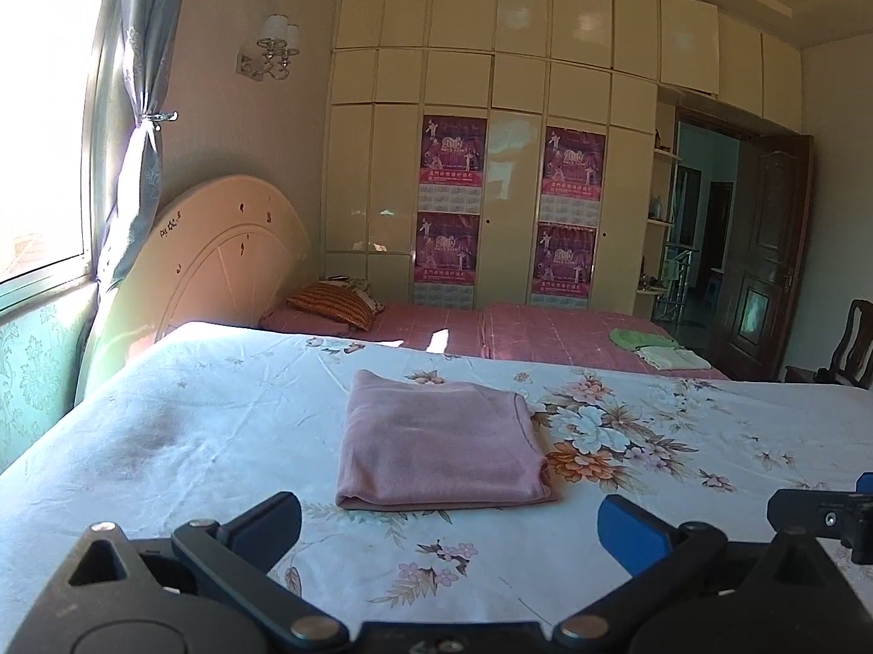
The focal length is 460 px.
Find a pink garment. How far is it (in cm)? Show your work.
Pixel: (442, 443)
Opposite edges: (343, 437), (545, 454)
Size in pixels = √((545 - 343)² + (454 - 437)²) = 203 px
Actual size ≈ 24.0 cm
Distance from the camera = focal length × actual size / size in pixels = 460 × 24.0 / 203 = 54.4 cm
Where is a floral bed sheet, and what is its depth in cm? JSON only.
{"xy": [218, 416], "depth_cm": 60.4}
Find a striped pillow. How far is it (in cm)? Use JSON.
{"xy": [334, 300], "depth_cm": 201.4}
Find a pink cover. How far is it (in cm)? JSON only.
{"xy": [524, 332], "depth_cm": 198.1}
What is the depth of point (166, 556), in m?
0.083
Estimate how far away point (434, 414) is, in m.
0.601
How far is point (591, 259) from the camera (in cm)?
284.8
